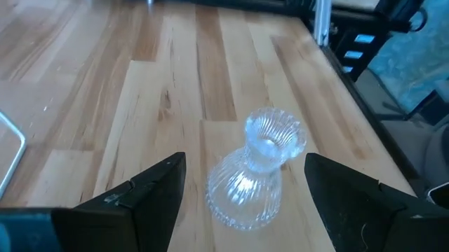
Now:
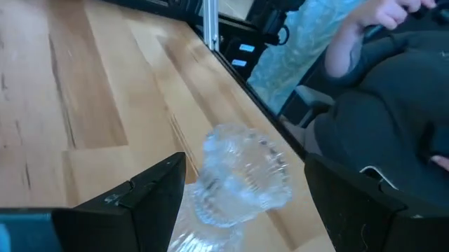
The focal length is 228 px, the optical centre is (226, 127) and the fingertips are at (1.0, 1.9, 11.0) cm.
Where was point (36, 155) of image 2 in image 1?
[187, 121]
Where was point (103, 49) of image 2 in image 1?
[228, 50]
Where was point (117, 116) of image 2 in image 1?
[232, 101]
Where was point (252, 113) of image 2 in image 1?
[346, 109]
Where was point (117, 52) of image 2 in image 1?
[238, 53]
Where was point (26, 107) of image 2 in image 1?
[182, 92]
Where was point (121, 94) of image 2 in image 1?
[236, 85]
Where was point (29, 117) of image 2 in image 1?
[184, 98]
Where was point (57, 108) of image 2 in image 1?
[197, 92]
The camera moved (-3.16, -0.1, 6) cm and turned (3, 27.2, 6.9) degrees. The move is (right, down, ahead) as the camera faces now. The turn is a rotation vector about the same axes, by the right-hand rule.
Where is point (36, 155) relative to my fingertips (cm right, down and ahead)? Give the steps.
In image 1: (187, 121)
Lens distortion: small, but the parallax is too slight for a reliable depth
Depth by eye ≈ 14.3 cm
Right of the camera ≈ -12.1 cm
Down from the camera ≈ 1.8 cm
From the fingertips = (right, down, depth) - fingertips = (-12.1, 1.8, 14.3) - (1.0, 1.9, 11.0) = (-13.1, -0.1, 3.3) cm
Is that point where the fingertips would close? no
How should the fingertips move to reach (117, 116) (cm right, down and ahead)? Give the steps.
In image 1: (232, 101)
Lens distortion: small
With the camera's turn undone = (232, 101) rotated by (-3, -27.2, -6.9) degrees = (114, 118)
Disparity in x = 114 - 117 = -3 px, too small to triangulate
Depth by eye ≈ 19.7 cm
Right of the camera = (x - centre x) * depth / focal length = (117 - 226) * 19.7 / 228 = -9.4 cm
Down from the camera = (y - centre y) * depth / focal length = (116 - 127) * 19.7 / 228 = -1.0 cm
From the fingertips = (right, down, depth) - fingertips = (-9.4, -1.0, 19.7) - (1.0, 1.9, 11.0) = (-10.4, -2.9, 8.7) cm
Is that point where the fingertips would close? no
